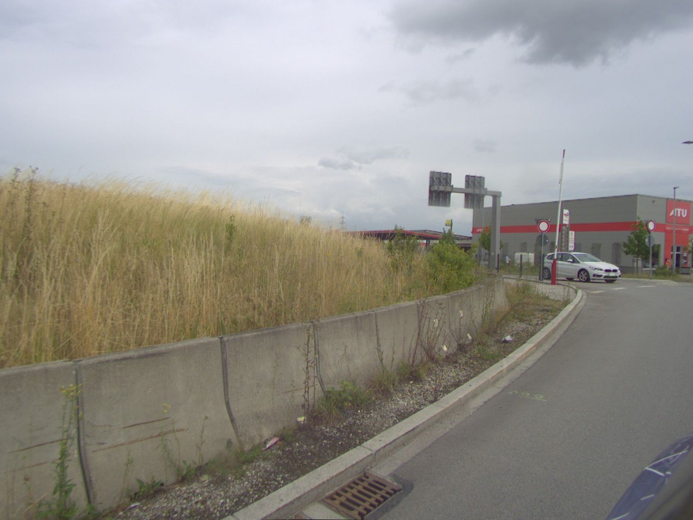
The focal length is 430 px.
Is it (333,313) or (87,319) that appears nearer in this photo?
(87,319)

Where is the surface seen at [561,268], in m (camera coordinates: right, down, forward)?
(11.80, 0.43, 24.81)

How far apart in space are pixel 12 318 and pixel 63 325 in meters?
0.53

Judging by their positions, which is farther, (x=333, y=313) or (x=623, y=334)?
(x=623, y=334)

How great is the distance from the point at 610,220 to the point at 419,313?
192ft

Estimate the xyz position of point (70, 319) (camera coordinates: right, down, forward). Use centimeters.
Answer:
(-224, 46, 332)

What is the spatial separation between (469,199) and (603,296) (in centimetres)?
2775

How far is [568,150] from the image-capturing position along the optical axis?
20.1m

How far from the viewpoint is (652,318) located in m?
9.42

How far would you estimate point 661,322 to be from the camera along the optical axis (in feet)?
29.2

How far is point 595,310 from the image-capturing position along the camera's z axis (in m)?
10.5

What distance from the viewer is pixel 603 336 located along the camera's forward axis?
7.66 m

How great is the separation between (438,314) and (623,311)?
687 cm

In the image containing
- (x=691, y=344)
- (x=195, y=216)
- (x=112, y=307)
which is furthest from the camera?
(x=195, y=216)

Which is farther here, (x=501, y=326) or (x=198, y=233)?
(x=198, y=233)

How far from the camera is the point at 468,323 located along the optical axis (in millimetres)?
6801

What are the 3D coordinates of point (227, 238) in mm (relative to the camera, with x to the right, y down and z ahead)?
(-2256, -382, 7979)

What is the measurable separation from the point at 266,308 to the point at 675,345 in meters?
6.28

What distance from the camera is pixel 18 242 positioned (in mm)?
4627

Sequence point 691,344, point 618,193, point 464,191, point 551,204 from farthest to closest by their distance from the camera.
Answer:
point 551,204, point 618,193, point 464,191, point 691,344

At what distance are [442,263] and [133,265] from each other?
5897 millimetres

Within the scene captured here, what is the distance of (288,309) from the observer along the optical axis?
522 centimetres

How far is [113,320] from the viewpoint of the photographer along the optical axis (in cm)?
414
